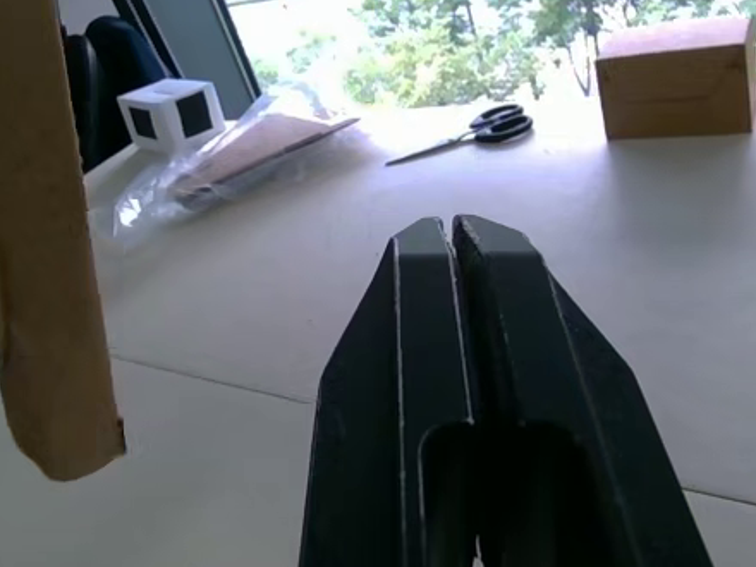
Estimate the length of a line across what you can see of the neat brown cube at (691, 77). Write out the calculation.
Physical size: about 9.6 cm
Endpoints: (599, 82), (755, 74)
Size in pixels = sqrt((755 - 599)^2 + (82 - 74)^2) = 156 px
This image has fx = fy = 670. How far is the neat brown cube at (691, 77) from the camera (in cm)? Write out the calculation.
Distance = focal length * physical size / size in pixels = 670 * 9.6 / 156 = 41.2 cm
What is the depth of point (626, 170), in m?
0.459
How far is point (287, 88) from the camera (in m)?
0.698
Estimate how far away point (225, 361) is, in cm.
40.1
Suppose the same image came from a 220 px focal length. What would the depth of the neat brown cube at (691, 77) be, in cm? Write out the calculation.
Distance = focal length * physical size / size in pixels = 220 * 9.6 / 156 = 13.5 cm
